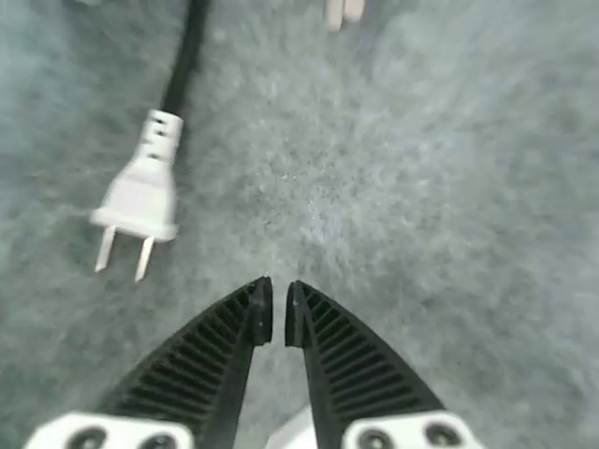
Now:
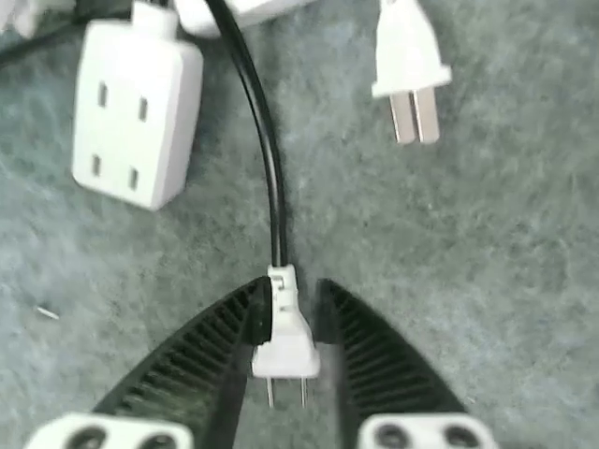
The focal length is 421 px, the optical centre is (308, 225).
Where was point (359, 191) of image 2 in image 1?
[274, 68]
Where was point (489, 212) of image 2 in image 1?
[388, 132]
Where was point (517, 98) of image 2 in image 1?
[439, 33]
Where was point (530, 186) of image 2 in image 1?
[429, 119]
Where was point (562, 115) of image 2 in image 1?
[473, 63]
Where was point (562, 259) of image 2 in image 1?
[440, 199]
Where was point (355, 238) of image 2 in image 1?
[254, 114]
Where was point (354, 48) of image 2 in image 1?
out of view
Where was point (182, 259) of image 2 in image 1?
[62, 76]
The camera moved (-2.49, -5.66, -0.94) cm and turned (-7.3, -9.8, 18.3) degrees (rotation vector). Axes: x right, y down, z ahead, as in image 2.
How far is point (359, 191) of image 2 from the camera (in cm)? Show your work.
Match in image 1: (274, 68)
Lens distortion: small
Without the rotation = (274, 68) rotated by (7.3, 9.8, -18.3) degrees = (286, 15)
Disparity in y = 15 − 191 = -176 px
Pixels from centre = 15 − 225 = -210 px
Depth = (focal length × move down − pixels from centre × move ahead) / disparity = (421 × (-5.66) − (-210) × (-0.94)) / (-176) = (-2382.86 − 197.4) / (-176) = -2580.26 / (-176) = 14.7 cm
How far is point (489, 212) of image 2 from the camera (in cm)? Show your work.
Match in image 1: (388, 132)
Lens distortion: small
Without the rotation = (388, 132) rotated by (7.3, 9.8, -18.3) degrees = (424, 35)
Disparity in y = 35 − 212 = -177 px
Pixels from centre = 35 − 225 = -190 px
Depth = (focal length × move down − pixels from centre × move ahead) / disparity = (421 × (-5.66) − (-190) × (-0.94)) / (-177) = (-2382.86 − 178.6) / (-177) = -2561.46 / (-177) = 14.5 cm
